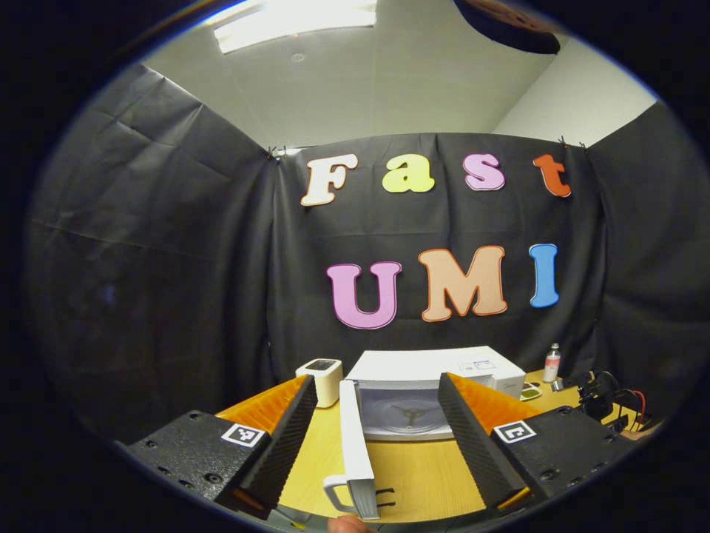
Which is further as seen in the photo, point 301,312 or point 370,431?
point 301,312

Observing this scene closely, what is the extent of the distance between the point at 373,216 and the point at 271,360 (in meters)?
0.834

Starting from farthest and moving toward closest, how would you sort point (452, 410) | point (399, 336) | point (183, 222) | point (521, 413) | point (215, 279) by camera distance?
point (399, 336), point (215, 279), point (183, 222), point (452, 410), point (521, 413)

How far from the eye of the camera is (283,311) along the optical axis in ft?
3.146

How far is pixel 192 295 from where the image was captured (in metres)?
0.641

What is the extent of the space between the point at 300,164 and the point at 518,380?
132.2 centimetres

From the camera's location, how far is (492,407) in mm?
87

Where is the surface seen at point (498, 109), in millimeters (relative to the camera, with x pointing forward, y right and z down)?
(1531, 1372, -1807)

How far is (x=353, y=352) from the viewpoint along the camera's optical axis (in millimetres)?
883

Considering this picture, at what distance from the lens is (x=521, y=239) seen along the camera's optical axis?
78.4 cm

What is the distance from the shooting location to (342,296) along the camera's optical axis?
3.043ft

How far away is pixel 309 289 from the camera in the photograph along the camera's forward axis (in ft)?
3.177

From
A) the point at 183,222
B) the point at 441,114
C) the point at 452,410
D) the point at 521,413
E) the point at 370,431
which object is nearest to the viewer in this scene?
the point at 521,413

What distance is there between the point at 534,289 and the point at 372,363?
2.337 ft

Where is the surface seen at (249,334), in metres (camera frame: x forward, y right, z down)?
(0.860, -0.433, 0.310)

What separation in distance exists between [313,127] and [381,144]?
132.2cm

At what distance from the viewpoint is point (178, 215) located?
23.72 inches

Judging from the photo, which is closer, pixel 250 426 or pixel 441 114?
pixel 250 426

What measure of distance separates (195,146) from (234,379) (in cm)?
100.7

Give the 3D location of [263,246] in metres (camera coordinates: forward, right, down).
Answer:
(0.987, -0.403, -0.099)

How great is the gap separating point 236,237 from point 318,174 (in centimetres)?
52.2

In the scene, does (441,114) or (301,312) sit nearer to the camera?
(301,312)

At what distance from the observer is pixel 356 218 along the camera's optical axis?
981mm
